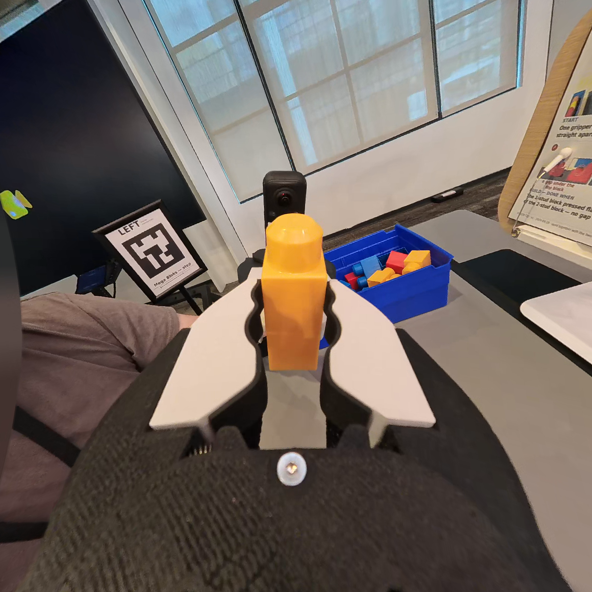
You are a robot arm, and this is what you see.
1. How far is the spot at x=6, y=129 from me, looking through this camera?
About 1196 millimetres.
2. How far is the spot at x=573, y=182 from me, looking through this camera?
About 267 millimetres.
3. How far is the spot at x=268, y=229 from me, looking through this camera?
About 119 millimetres.
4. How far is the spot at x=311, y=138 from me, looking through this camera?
About 2589 millimetres.
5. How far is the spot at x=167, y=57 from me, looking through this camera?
About 2200 millimetres.
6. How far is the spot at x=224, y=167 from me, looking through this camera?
About 2688 millimetres.
